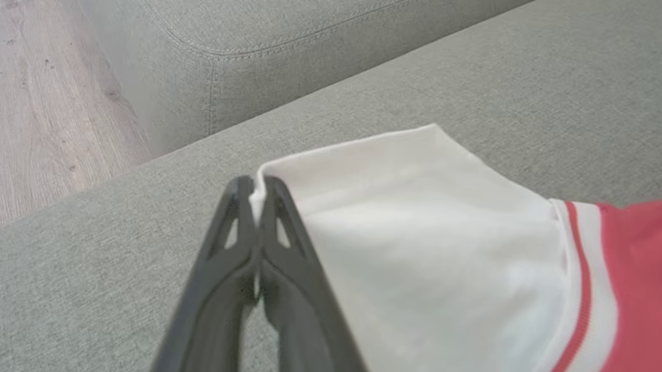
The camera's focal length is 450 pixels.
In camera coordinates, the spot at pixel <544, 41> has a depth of 360 millimeters.
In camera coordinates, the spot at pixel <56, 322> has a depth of 189 millimeters.
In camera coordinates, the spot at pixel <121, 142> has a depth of 745 millimeters.
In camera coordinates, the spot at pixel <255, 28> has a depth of 402 millimeters.
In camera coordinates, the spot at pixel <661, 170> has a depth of 263 millimeters.
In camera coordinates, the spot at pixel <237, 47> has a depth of 396 millimeters.
